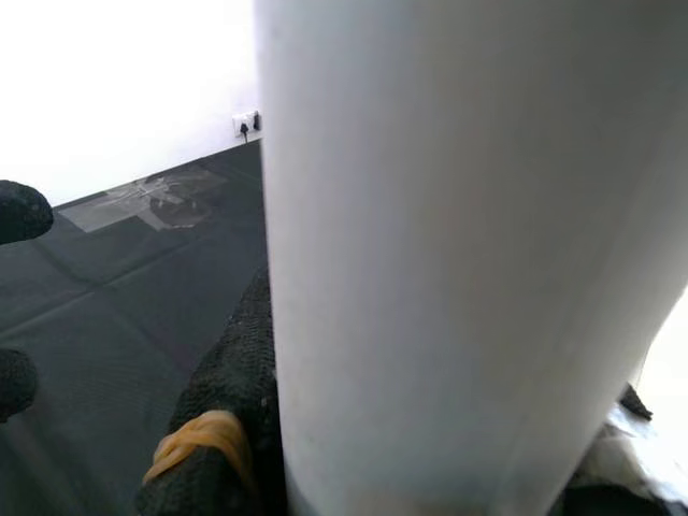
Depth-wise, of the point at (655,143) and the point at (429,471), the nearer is the point at (655,143).
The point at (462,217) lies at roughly 5cm from the camera.
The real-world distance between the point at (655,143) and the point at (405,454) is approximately 5cm.
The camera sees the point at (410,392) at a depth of 6cm.
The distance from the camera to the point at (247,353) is 7cm.
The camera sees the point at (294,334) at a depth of 6cm.
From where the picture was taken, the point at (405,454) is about 6cm away.
